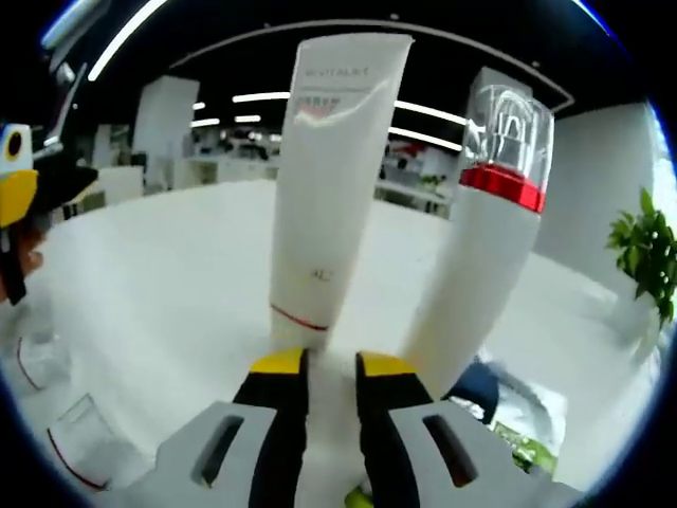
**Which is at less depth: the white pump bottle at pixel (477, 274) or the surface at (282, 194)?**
I'd say the white pump bottle at pixel (477, 274).

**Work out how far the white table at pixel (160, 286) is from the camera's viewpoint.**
Depth: 159 mm.

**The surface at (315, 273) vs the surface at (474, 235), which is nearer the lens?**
The surface at (474, 235), I think.

